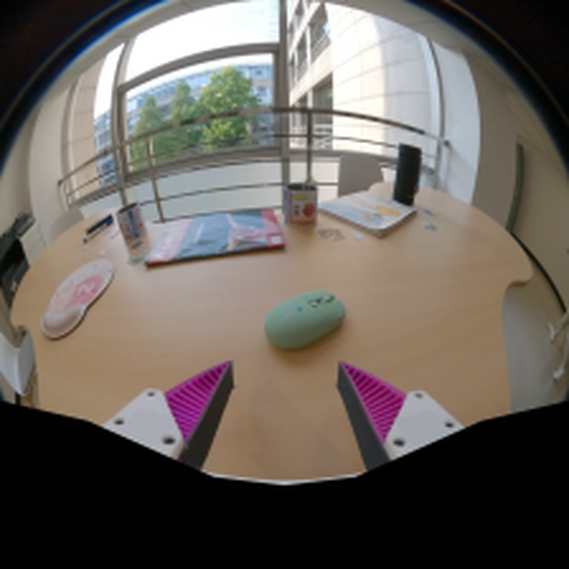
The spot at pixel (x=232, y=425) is 0.0 centimetres above the table.
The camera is 20.9 centimetres above the table.
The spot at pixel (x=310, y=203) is 5.6 centimetres above the table.
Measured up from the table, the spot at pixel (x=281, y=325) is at 2.6 centimetres.
